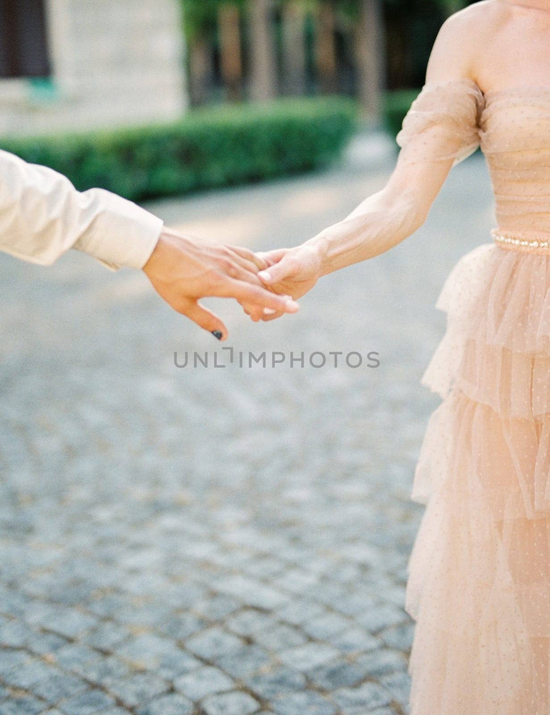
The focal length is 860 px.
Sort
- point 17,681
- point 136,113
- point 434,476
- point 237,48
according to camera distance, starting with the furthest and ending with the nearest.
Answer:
point 237,48 > point 136,113 > point 17,681 > point 434,476

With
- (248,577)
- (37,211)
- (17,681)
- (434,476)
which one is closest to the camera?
(37,211)

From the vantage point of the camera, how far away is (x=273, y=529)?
357cm

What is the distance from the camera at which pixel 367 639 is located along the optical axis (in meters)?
2.79

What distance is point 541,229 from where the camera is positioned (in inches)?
73.6

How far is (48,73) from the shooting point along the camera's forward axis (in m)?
13.1

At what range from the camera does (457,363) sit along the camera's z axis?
204cm

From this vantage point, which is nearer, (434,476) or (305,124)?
(434,476)

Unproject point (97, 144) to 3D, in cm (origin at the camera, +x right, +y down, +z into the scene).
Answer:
(-235, -281, 1138)

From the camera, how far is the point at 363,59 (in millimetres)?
26312

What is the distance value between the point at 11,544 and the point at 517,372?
2.39m

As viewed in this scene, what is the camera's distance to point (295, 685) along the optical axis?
2564 mm

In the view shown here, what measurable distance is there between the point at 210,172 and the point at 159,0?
3191 mm

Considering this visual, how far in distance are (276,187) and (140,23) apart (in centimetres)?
356

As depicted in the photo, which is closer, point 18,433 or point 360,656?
point 360,656

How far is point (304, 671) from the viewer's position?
2633 millimetres

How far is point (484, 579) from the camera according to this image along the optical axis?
1.92 metres

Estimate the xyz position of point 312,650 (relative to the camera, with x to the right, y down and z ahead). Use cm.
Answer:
(12, 93, 273)

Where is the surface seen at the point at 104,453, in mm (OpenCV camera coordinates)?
(-869, 488, 4391)

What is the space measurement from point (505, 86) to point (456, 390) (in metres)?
0.68

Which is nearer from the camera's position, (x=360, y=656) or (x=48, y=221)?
(x=48, y=221)

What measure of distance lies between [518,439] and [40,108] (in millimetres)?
12348

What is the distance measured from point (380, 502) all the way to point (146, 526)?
101 cm
